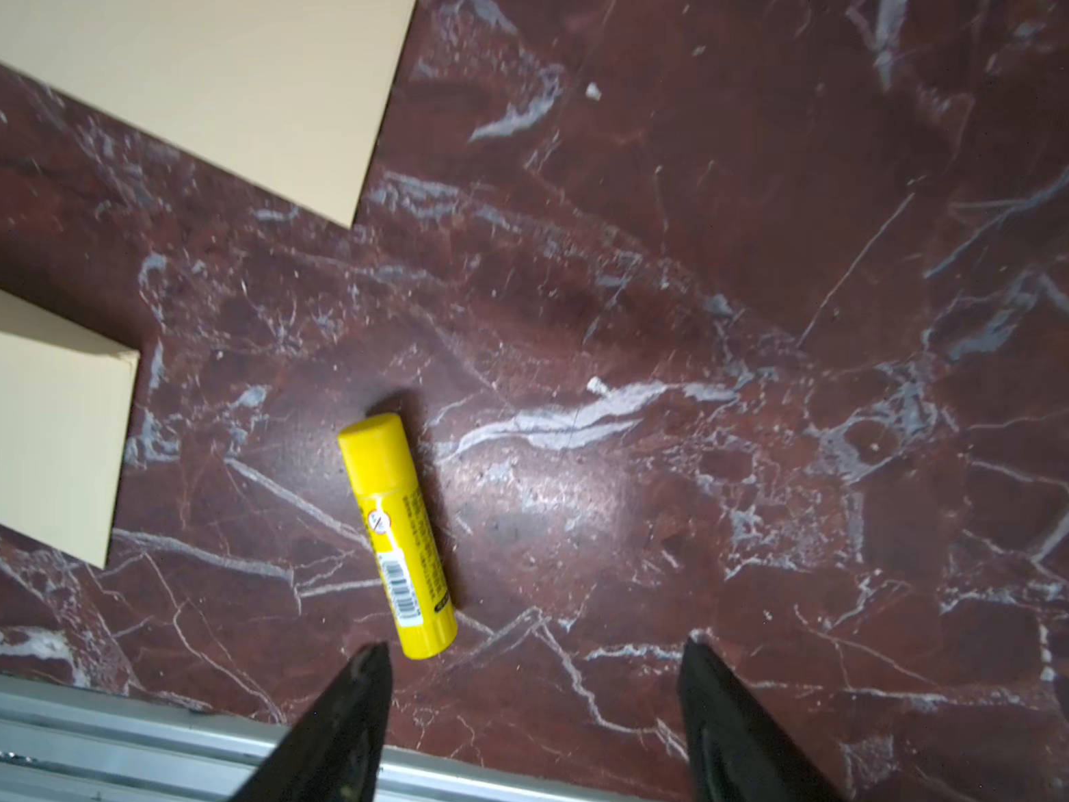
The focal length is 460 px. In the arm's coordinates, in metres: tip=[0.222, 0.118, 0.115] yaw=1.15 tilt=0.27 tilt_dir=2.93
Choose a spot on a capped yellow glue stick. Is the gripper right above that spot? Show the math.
Capped yellow glue stick: pixel (397, 536)
Going straight down, the gripper lands at: (550, 476)
Gap right in the image ≈ -0.062 m
Gap up in the image ≈ -0.018 m
Image right, in the arm's axes = (cos(yaw), sin(yaw)) = (cos(1.15), sin(1.15)) = (0.408, 0.913)
Image up, in the arm's axes = (-sin(yaw), cos(yaw)) = (-0.913, 0.408)
Move = gap right · image right + gap up · image up = -0.062 · (0.408, 0.913) + (-0.018) · (-0.913, 0.408) = (-0.009, -0.064) m
Target = tip + move = (0.222, 0.118) + (-0.009, -0.064) = (0.213, 0.054) m
Distance to move = √((-0.009)² + (-0.064)²) = 0.065 m
Lined up (within 0.02 m)? 0.065 ≥ 0.02, so no
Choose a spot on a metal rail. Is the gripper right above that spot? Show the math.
Metal rail: pixel (100, 740)
Going straight down, the gripper lands at: (550, 476)
Gap right in the image ≈ -0.252 m
Gap up in the image ≈ -0.157 m
Image right, in the arm's axes = (cos(yaw), sin(yaw)) = (cos(1.15), sin(1.15)) = (0.408, 0.913)
Image up, in the arm's axes = (-sin(yaw), cos(yaw)) = (-0.913, 0.408)
Move = gap right · image right + gap up · image up = -0.252 · (0.408, 0.913) + (-0.157) · (-0.913, 0.408) = (0.041, -0.294) m
Target = tip + move = (0.222, 0.118) + (0.041, -0.294) = (0.263, -0.176) m
Distance to move = √(0.041² + (-0.294)²) = 0.297 m
Lined up (within 0.02 m)? 0.297 ≥ 0.02, so no
